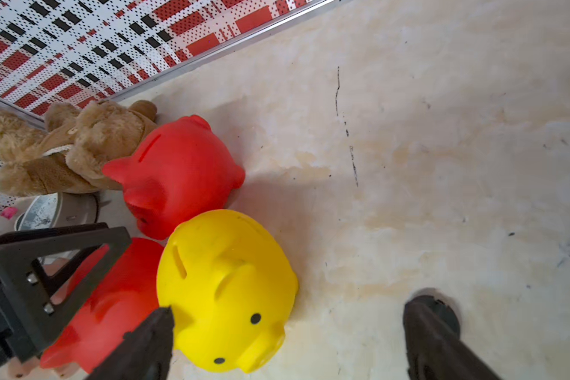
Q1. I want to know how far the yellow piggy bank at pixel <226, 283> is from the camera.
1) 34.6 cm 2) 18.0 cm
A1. 2

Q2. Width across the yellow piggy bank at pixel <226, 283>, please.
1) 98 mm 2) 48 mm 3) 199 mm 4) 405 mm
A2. 1

